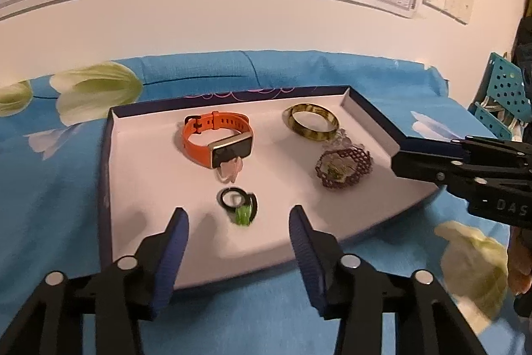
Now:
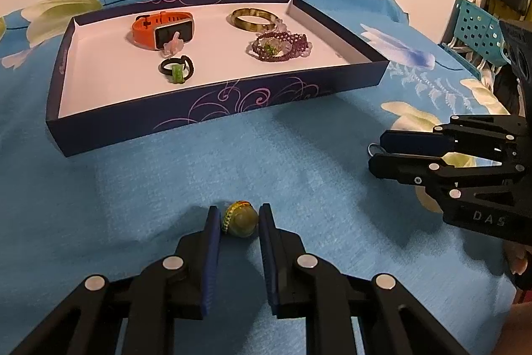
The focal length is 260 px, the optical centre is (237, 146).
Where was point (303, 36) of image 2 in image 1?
[364, 150]
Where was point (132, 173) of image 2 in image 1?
[203, 340]
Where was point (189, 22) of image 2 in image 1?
[249, 137]
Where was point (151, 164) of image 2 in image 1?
[222, 332]
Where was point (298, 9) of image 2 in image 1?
[354, 102]
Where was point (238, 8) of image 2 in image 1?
[295, 103]
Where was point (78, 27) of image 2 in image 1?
[117, 120]
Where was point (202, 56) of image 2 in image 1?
[263, 182]
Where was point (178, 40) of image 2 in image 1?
[239, 165]
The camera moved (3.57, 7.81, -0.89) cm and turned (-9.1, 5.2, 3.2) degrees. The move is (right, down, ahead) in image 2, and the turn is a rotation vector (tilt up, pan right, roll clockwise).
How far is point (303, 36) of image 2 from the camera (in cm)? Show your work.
Same point in image 1: (364, 150)
Lens distortion: too large to triangulate
Depth ≈ 24.8 cm
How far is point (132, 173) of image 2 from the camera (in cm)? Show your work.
Same point in image 1: (203, 340)
Lens distortion: too large to triangulate
Depth ≈ 14.2 cm
